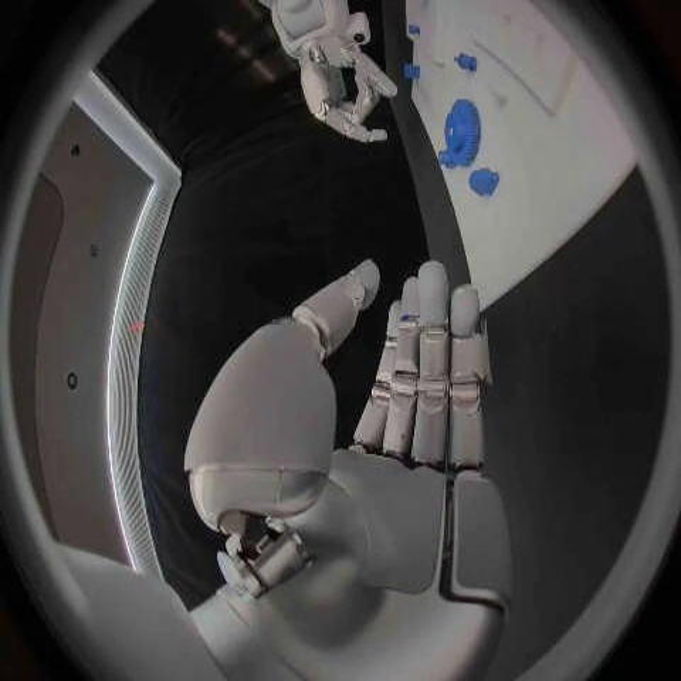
Operator: How far off is pixel x=478, y=185 from whoever took this picture (millimetres)? No need to be exact. Leave out the unit.
Robot: 126
Operator: Does pixel x=475, y=213 or pixel x=493, y=168 sit farther from the camera?
Robot: pixel x=475, y=213
Operator: What distance is pixel x=501, y=305 from the camera at (millimetres)? No need to be exact. Leave out the unit.
Robot: 140
